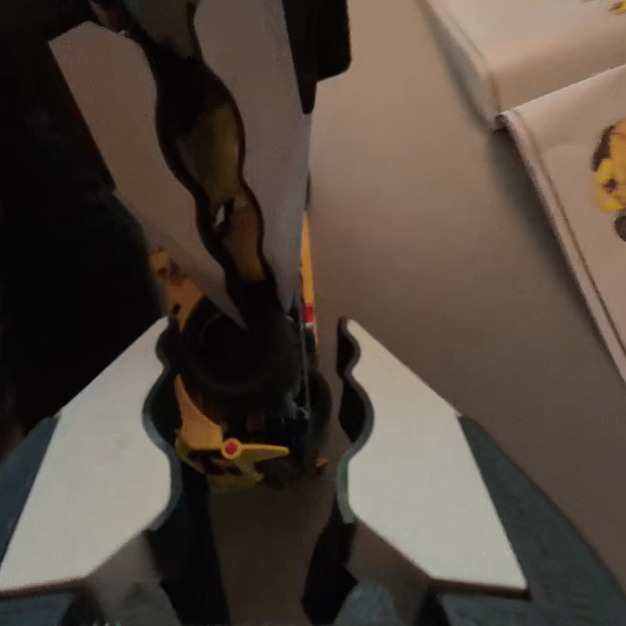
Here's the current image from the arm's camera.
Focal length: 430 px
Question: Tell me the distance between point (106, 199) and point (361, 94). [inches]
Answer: Approximately 8 inches

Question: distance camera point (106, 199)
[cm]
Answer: Approximately 32 centimeters

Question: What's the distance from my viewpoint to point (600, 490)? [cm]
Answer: Approximately 24 centimeters

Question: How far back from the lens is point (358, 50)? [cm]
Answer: Approximately 37 centimeters

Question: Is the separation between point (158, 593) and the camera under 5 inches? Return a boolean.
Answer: True

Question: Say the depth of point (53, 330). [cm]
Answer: Approximately 27 centimeters

